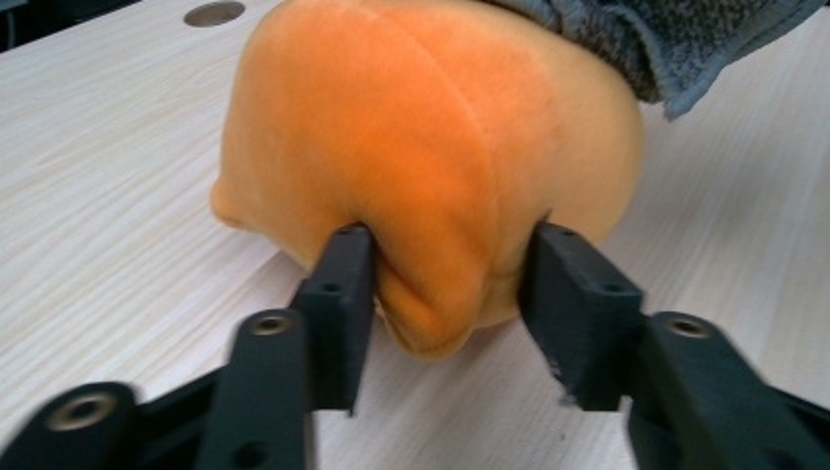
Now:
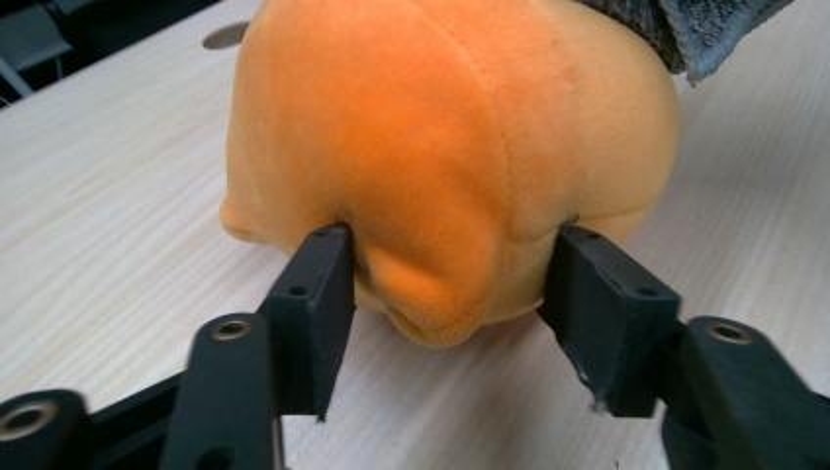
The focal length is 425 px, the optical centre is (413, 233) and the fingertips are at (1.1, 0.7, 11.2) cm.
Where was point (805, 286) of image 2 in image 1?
[730, 291]
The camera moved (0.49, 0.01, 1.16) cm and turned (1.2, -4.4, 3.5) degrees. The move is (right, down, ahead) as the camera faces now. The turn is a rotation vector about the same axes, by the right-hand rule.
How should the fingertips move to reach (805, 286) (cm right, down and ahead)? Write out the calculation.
Match in image 1: (730, 291)
Lens distortion: small
Without the rotation = (730, 291) rotated by (-1.2, 4.4, -3.5) degrees = (788, 282)
Shift in x = 788 - 805 = -17 px
Pixels from centre = 788 - 413 = 375 px
Depth = (focal length * move right - pixels from centre * move ahead) / shift = (425 * 0.49 - 375 * 1.16) / (-17) = (208.25 - 435) / (-17) = -226.75 / (-17) = 13.3 cm
Right of the camera = (x - centre x) * depth / focal length = (805 - 413) * 13.3 / 425 = 12.3 cm
Down from the camera = (y - centre y) * depth / focal length = (286 - 233) * 13.3 / 425 = 1.7 cm
Offset = (right, down, depth) - fingertips = (12.3, 1.7, 13.3) - (1.1, 0.7, 11.2) = (11.2, 1.0, 2.1) cm
If I closed now, would that point be between the fingertips? no
